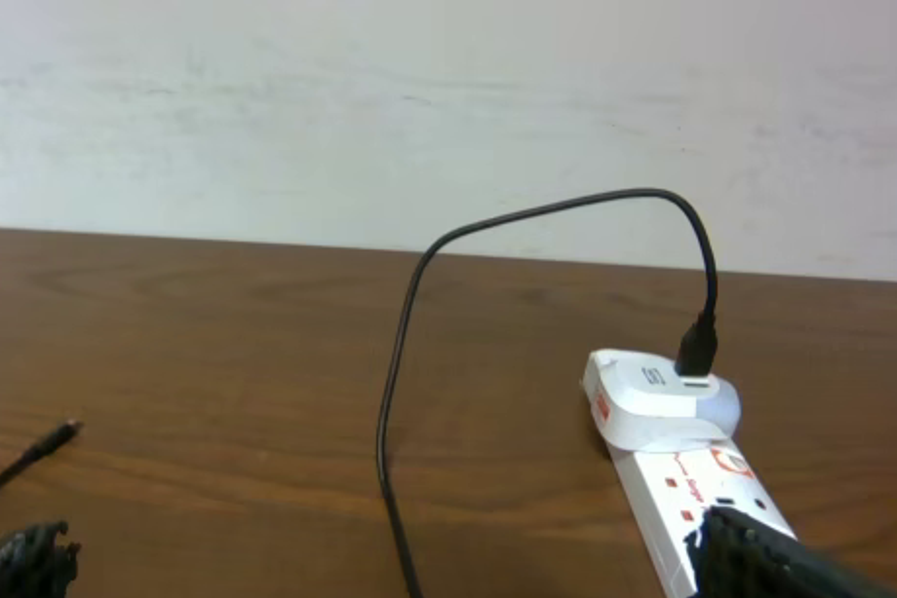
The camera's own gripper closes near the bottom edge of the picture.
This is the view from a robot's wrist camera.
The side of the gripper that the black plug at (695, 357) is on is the right.
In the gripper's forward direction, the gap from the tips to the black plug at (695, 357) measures 24.4 cm.
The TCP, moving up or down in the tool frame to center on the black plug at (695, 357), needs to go 7.8 cm down.
